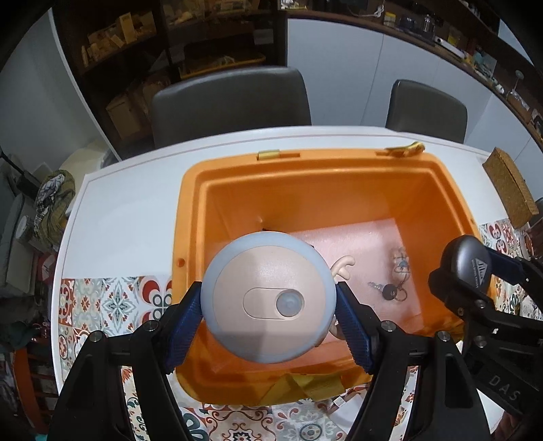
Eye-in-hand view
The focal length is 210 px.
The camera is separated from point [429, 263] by 212 mm.
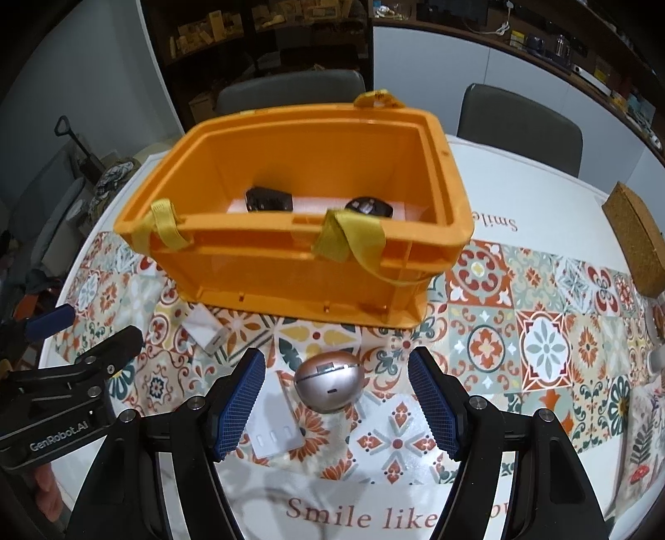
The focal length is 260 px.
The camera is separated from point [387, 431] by 207 mm.
